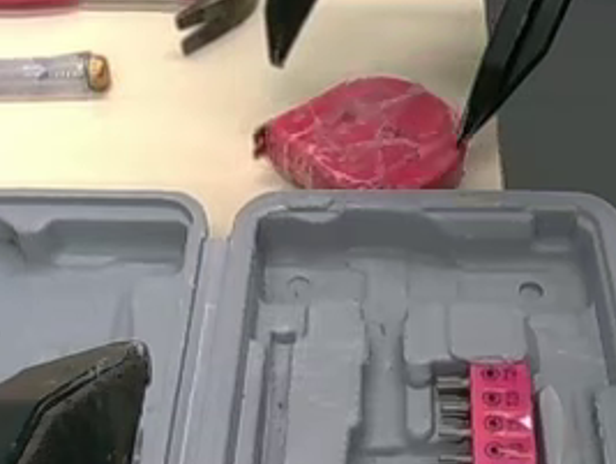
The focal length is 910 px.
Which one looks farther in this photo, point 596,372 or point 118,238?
point 118,238

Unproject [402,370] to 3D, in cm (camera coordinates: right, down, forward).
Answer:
(2.6, 3.8, 24.4)

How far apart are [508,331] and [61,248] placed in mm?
141

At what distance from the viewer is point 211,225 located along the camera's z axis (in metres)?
0.303

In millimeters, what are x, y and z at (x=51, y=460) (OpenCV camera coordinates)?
(-20, 18, 73)

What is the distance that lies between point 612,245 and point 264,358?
0.102 metres

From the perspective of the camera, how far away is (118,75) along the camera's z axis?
361 mm

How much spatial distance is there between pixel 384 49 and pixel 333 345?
0.159 meters

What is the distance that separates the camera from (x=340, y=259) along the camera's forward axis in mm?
275

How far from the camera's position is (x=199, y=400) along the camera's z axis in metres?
0.236

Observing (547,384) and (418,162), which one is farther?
(418,162)

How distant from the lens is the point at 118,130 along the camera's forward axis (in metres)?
0.340

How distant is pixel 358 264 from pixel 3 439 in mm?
206

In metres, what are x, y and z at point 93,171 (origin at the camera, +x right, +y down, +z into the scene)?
(-0.074, -0.020, 0.325)

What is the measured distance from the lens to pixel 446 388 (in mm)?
236

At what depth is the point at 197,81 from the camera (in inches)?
14.01

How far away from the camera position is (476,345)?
23.9 cm

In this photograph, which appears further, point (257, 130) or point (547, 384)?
point (257, 130)

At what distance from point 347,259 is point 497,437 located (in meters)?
0.078

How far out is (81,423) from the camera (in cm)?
8.0

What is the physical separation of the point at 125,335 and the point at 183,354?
27 mm
